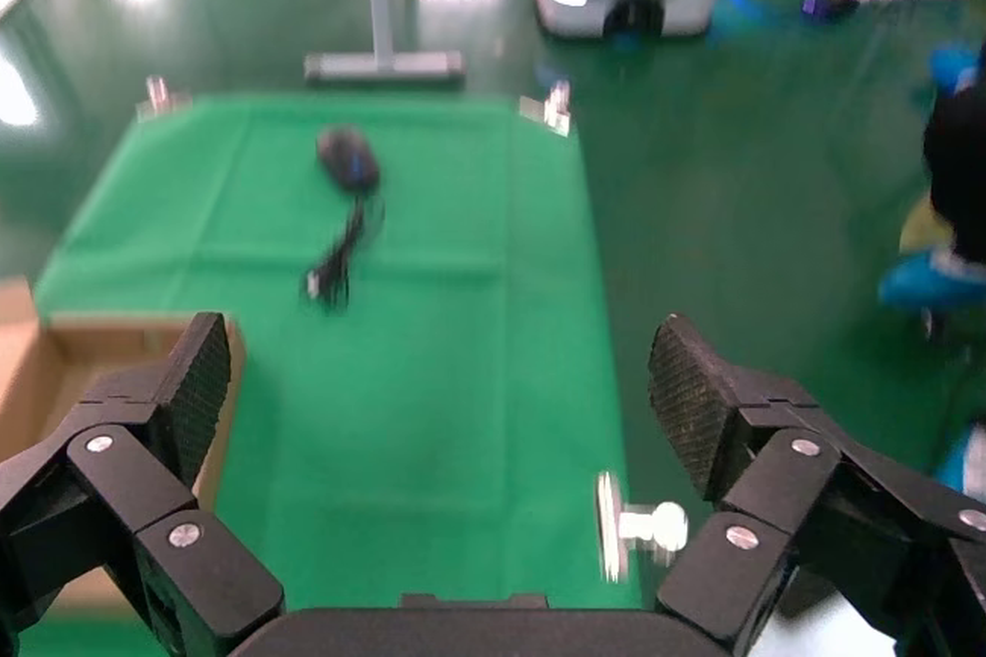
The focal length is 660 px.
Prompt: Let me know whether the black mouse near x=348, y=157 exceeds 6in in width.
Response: No

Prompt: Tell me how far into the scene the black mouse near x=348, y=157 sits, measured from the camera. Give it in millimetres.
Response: That's 769mm.

